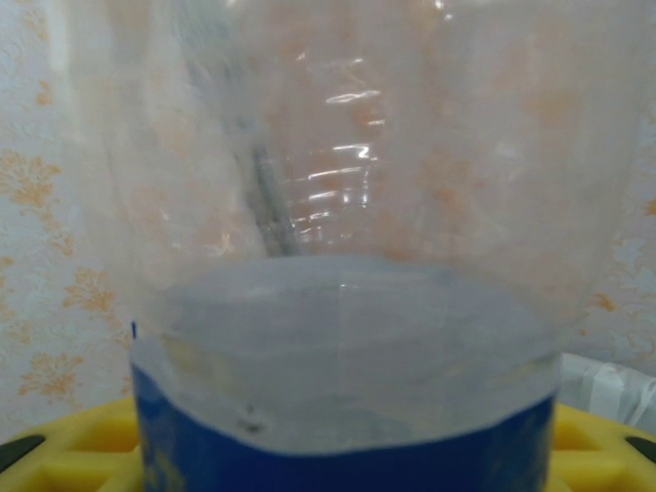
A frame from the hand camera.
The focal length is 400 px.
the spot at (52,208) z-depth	0.380 m.
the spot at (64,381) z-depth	0.416 m.
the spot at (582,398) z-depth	0.180 m.
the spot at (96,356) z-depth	0.430 m.
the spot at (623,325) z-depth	0.214 m.
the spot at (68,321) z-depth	0.407 m.
